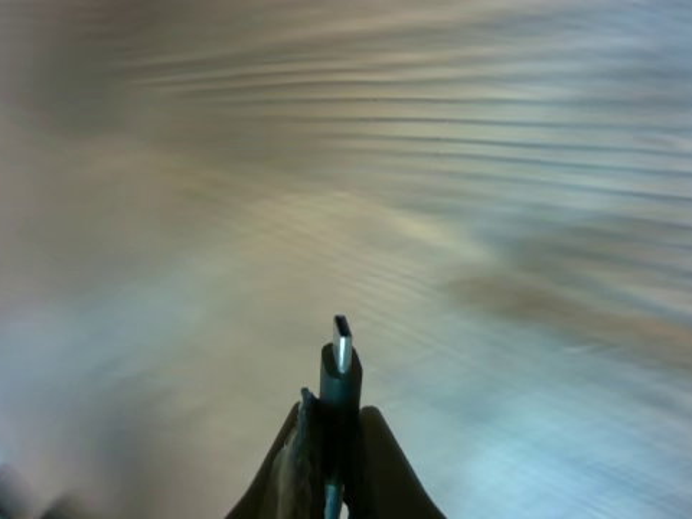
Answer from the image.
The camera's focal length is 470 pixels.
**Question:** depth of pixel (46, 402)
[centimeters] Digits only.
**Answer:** 43.3

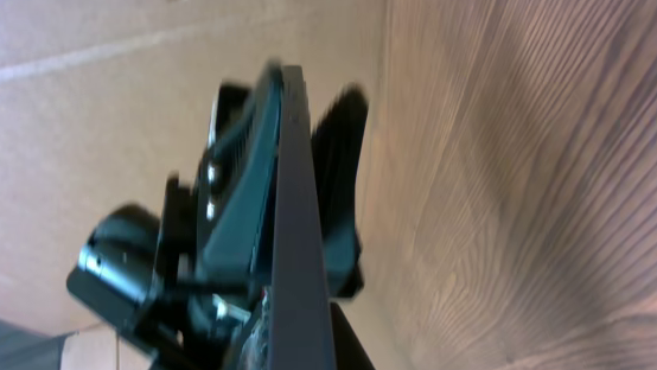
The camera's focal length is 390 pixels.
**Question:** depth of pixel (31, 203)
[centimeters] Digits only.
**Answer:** 52.1

